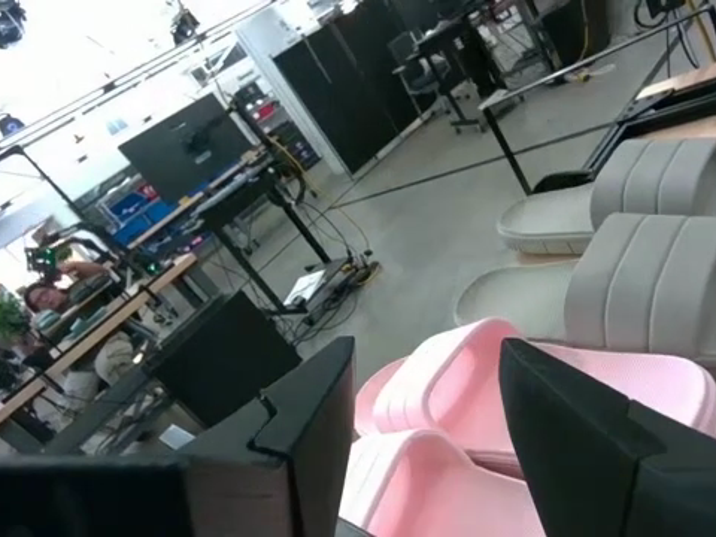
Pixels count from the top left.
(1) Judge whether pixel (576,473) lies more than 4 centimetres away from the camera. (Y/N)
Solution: Y.
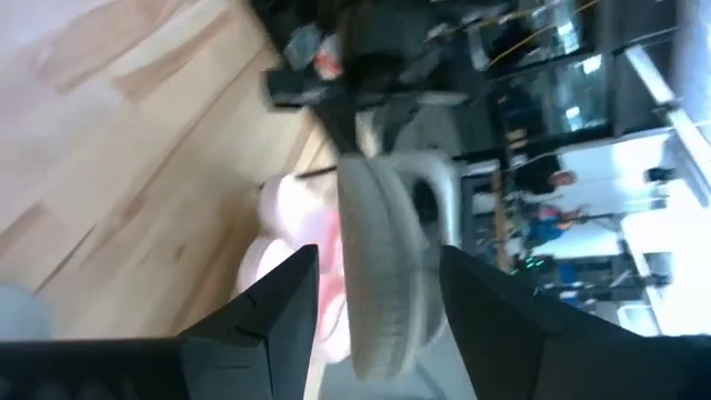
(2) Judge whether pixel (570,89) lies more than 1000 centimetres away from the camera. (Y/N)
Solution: N.
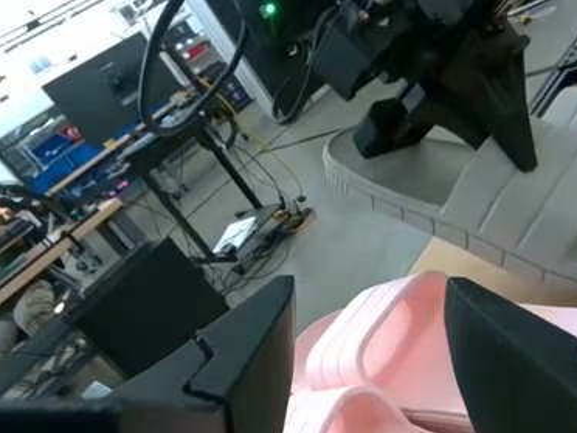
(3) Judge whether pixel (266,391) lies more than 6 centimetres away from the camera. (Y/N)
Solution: Y.
